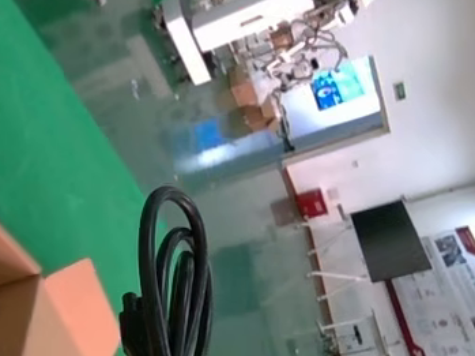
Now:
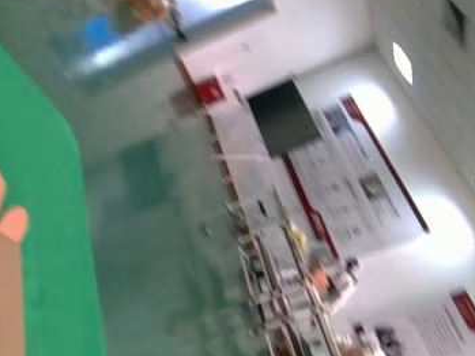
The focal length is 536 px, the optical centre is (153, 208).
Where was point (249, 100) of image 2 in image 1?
[353, 217]
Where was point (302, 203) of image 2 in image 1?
[404, 336]
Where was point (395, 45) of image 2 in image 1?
out of view
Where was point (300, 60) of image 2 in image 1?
[411, 183]
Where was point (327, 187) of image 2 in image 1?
[434, 322]
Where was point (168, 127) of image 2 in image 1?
[265, 234]
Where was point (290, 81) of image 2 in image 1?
[400, 203]
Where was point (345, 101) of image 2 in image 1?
[460, 231]
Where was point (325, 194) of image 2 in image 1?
[432, 330]
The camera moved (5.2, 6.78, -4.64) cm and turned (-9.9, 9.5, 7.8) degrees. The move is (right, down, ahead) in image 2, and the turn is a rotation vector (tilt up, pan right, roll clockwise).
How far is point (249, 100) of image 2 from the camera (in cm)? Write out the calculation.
Match in image 1: (353, 217)
Lens distortion: small
With the camera's turn undone = (353, 217) rotated by (9.9, -9.5, -7.8) degrees = (252, 105)
Shift in y = 105 − 100 = 5 px, too small to triangulate
Depth ≈ 637.2 cm
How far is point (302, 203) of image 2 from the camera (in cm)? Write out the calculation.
Match in image 1: (404, 336)
Lens distortion: small
With the camera's turn undone = (404, 336) rotated by (9.9, -9.5, -7.8) degrees = (306, 210)
Shift in y = 210 − 203 = 7 px, too small to triangulate
Depth ≈ 557.1 cm
